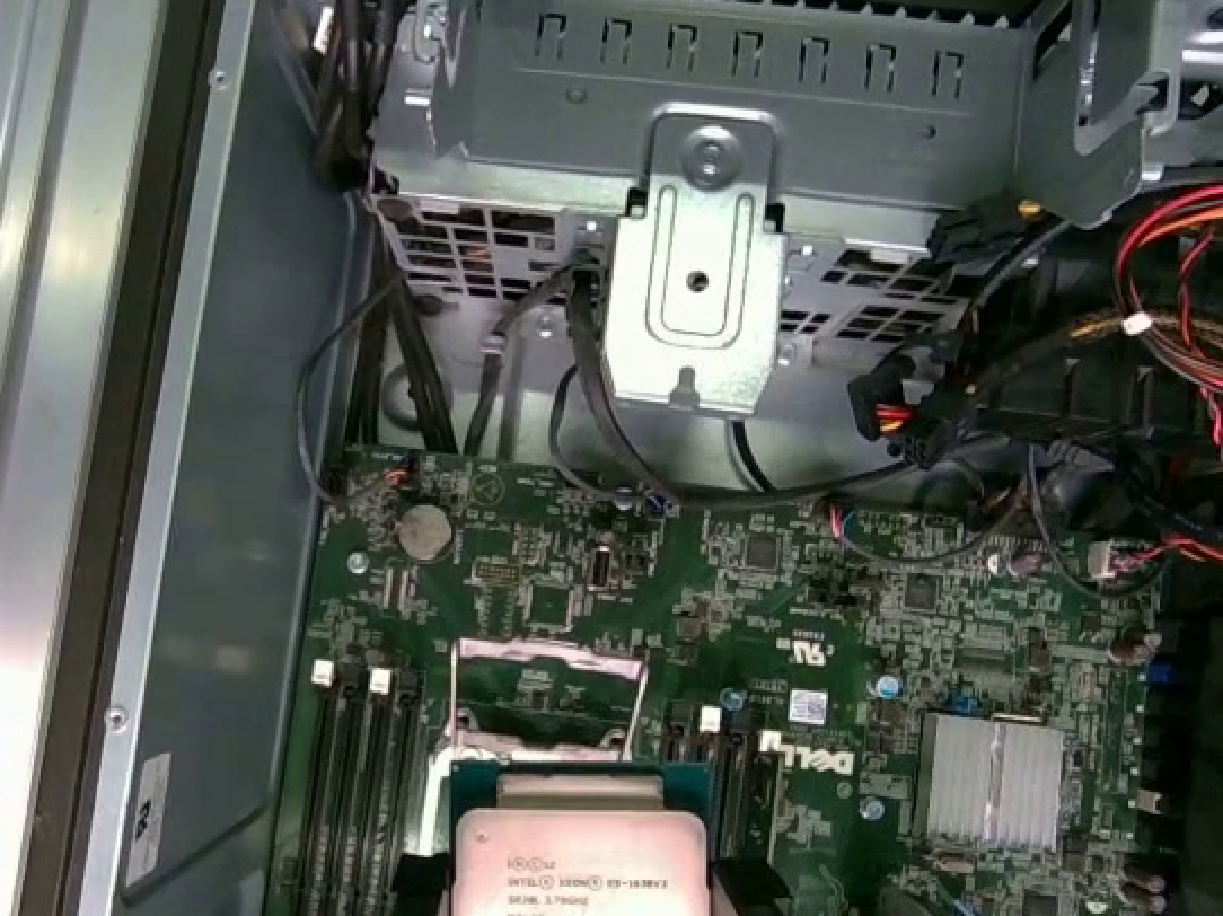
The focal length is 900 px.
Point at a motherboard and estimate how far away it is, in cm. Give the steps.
Location: (914, 732)
Edges: (293, 713), (1139, 735)
Size in the image = √((1139 − 293)² + (735 − 713)²) = 846 px
Physical size ≈ 30.4 cm
Depth = focal length × physical size / size in the image = 900 × 30.4 / 846 = 32.3 cm
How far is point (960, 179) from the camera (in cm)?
24.9
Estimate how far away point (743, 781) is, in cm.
31.4
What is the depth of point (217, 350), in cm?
20.6
